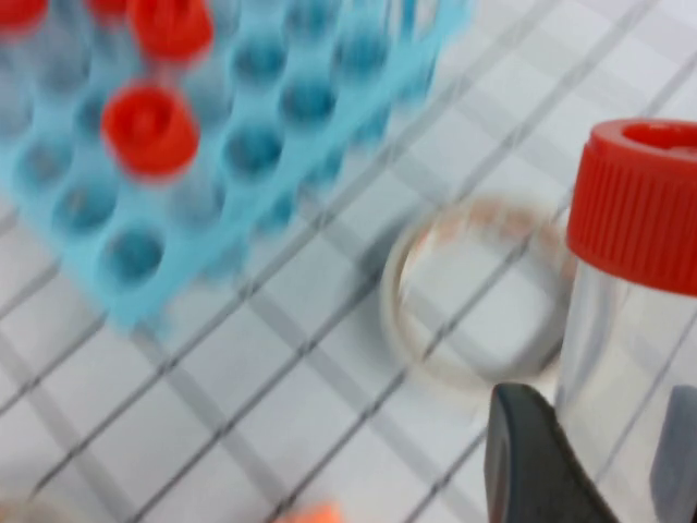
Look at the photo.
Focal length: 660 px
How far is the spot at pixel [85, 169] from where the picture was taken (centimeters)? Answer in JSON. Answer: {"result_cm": 29.8}
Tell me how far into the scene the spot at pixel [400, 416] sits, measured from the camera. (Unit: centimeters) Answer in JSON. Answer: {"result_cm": 28.6}
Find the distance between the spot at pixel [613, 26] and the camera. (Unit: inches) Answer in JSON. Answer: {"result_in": 14.8}
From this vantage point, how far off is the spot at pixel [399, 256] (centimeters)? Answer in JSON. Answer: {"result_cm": 30.7}
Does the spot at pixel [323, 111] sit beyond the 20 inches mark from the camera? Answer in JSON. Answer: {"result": false}
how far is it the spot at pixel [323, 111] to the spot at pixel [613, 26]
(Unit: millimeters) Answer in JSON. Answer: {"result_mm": 187}
